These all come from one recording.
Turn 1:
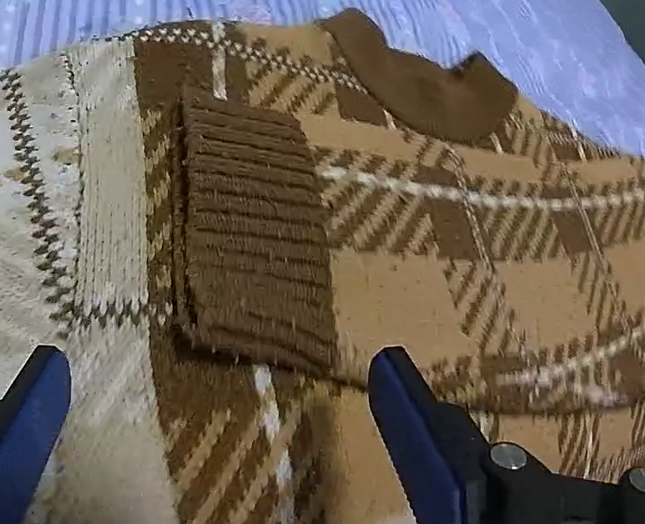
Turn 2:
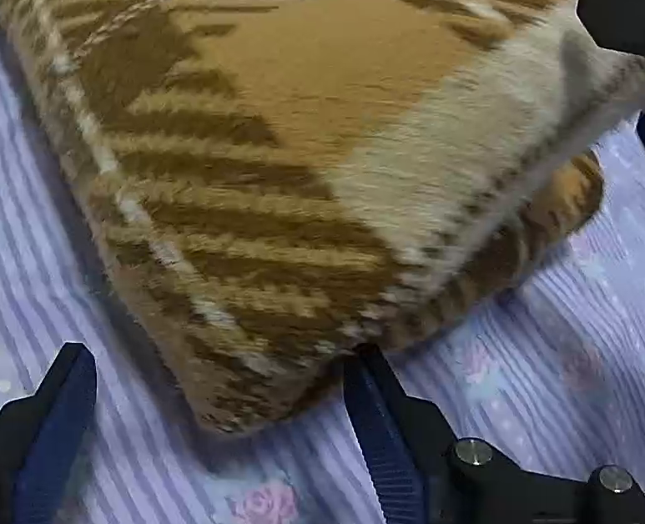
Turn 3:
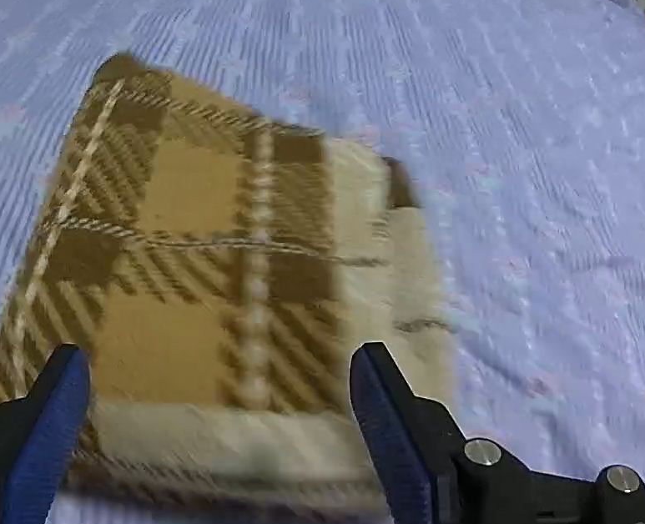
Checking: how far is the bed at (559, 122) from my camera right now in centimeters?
Around 48.6 cm.
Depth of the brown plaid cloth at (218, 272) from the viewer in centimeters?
Its depth is about 19.0 cm.
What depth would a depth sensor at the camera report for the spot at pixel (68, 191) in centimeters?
It's roughly 20.1 cm from the lens.
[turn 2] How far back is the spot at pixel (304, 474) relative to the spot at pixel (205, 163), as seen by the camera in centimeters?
The spot at pixel (304, 474) sits 4.0 cm further back.
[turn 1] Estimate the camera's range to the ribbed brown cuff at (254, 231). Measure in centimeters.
Roughly 15.5 cm from the viewpoint.
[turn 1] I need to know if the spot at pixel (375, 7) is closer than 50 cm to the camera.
Yes
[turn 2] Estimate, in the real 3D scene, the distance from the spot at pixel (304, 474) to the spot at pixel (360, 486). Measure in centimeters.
Somewhere around 2.0 cm.
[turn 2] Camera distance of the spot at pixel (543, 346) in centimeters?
Somewhere near 22.3 cm.
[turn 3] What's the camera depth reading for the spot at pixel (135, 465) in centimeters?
I'd estimate 15.4 cm.
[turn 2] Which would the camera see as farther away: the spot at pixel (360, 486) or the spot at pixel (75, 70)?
the spot at pixel (360, 486)
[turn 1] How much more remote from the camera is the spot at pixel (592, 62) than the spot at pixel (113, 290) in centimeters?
Something like 32.8 cm.
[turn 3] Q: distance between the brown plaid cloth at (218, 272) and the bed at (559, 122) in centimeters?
approx 44.1 cm
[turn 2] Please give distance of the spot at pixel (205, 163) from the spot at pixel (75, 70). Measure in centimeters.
Looks like 5.9 cm.
